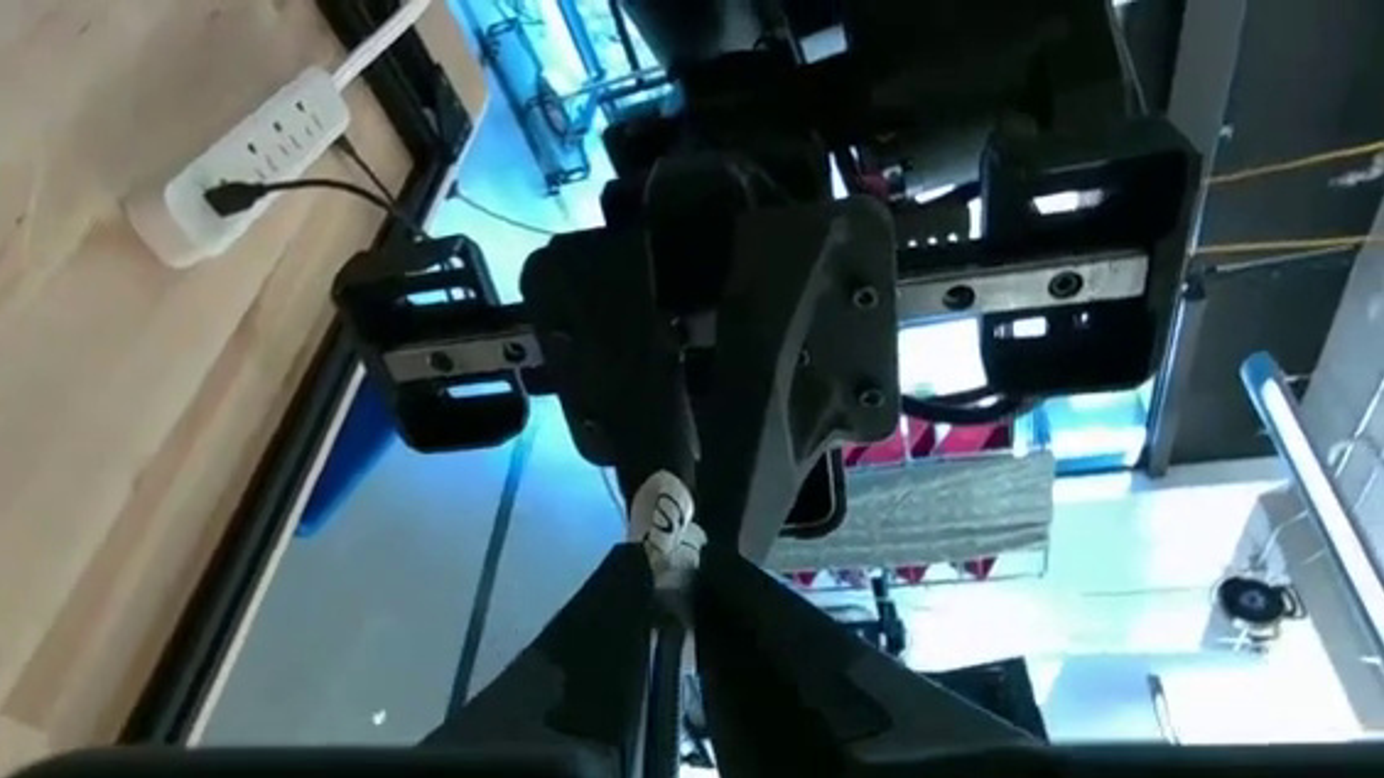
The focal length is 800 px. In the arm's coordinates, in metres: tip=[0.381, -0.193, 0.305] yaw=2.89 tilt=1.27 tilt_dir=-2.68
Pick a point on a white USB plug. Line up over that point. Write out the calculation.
White USB plug: pixel (661, 519)
Spot straight below the gripper: left of the picture
Offset right in the picture ≈ -0.002 m
Offset up in the picture ≈ 0.008 m
Picture right, in the arm's axes = (cos(yaw), sin(yaw)) = (cos(2.89), sin(2.89)) = (-0.969, 0.249)
Picture up, in the arm's axes = (-sin(yaw), cos(yaw)) = (-0.249, -0.969)
Move = offset right × picture right + offset up × picture up = -0.002 × (-0.969, 0.249) + 0.008 × (-0.249, -0.969) = (0.000, -0.008) m
Goal = tip + move = (0.381, -0.193) + (0.000, -0.008) = (0.381, -0.201) m
Length of the move = √(0.000² + (-0.008)²) = 0.008 m
Lined up to begin with (within 0.02 m)? 0.008 < 0.02, so yes
